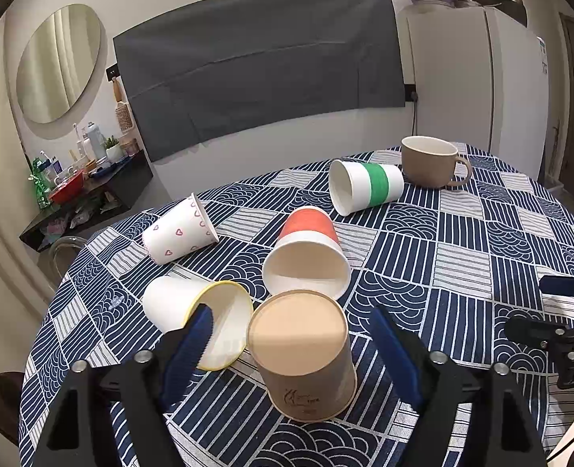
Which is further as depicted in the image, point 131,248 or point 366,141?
point 366,141

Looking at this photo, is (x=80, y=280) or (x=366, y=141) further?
(x=366, y=141)

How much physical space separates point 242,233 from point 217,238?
0.120ft

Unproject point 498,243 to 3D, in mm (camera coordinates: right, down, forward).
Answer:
(277, 9, 232)

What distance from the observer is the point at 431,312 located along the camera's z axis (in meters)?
0.19

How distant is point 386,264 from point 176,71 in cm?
96.9

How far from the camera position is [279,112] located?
897 mm

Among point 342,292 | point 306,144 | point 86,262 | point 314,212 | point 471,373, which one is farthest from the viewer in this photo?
point 306,144

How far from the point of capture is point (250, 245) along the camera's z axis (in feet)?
1.04

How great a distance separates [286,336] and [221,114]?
3.110ft

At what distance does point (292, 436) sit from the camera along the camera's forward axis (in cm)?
13.0

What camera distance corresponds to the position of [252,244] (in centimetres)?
31.9

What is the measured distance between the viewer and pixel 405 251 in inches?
10.12

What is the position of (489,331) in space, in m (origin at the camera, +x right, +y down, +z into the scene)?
(0.186, 0.088, 0.154)

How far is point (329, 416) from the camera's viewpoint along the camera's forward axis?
5.39 inches

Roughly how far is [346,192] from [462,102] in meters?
0.81

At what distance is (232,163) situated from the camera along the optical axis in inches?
39.10

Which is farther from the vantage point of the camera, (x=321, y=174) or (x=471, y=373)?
(x=321, y=174)

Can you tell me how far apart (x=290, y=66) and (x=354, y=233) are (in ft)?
2.69

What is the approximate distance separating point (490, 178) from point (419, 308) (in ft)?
1.25

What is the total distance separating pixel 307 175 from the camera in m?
0.46

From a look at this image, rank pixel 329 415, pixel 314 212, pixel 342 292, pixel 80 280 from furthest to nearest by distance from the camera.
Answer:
pixel 80 280 → pixel 314 212 → pixel 342 292 → pixel 329 415

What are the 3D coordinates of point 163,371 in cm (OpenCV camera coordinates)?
(-4.1, 4.5, 6.4)
